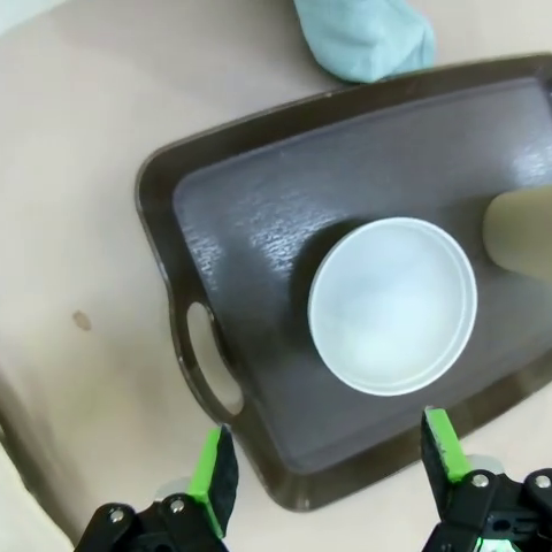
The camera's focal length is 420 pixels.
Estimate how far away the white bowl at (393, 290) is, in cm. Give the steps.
Real size ≈ 12.3 cm
Edges: (392, 219), (392, 395)
Size in pixels = 395 − 219 = 176 px
Distance from the camera = focal length × real size / size in pixels = 420 × 12.3 / 176 = 29.4 cm
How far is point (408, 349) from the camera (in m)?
0.291
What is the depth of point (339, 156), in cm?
29.8
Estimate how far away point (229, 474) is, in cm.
12.1
